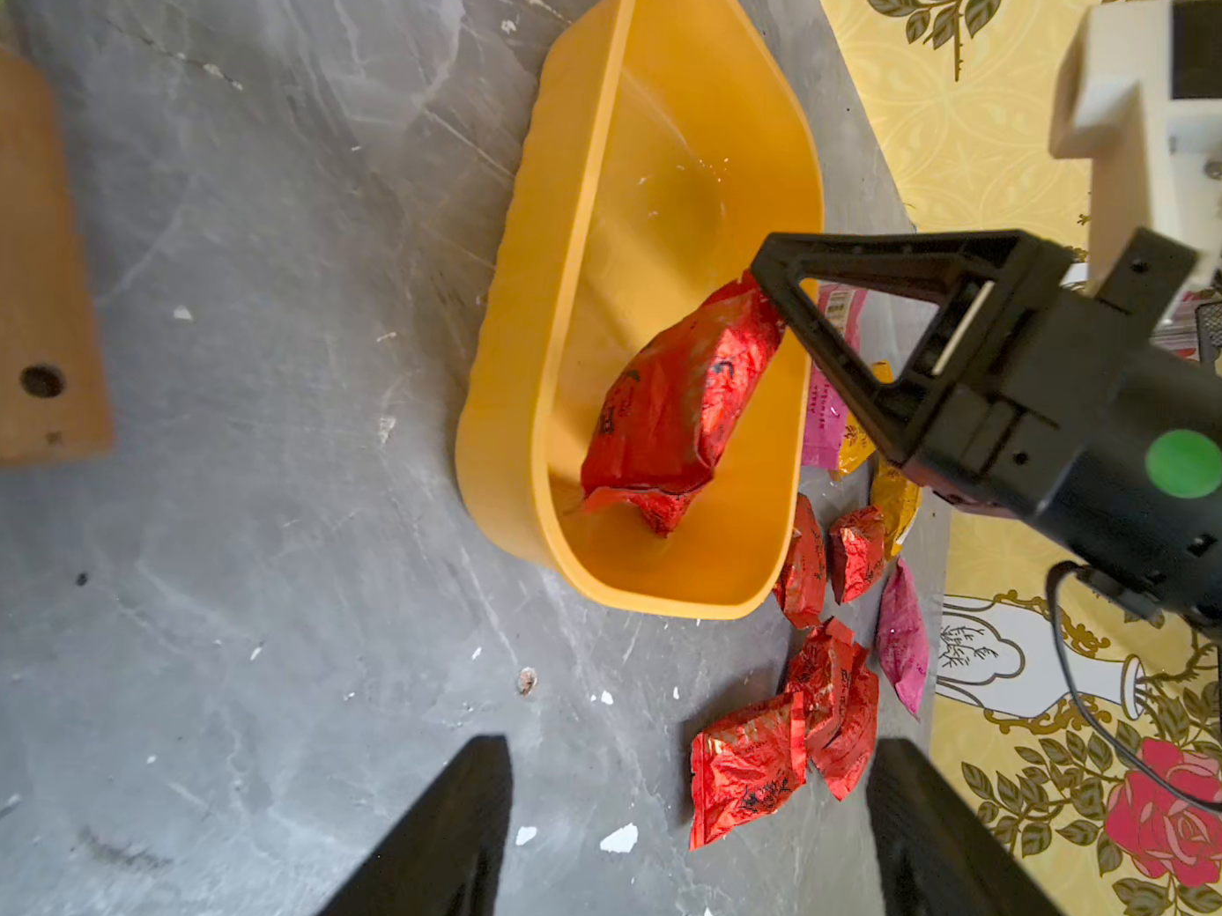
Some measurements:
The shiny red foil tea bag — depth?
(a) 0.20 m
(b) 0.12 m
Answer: (a) 0.20 m
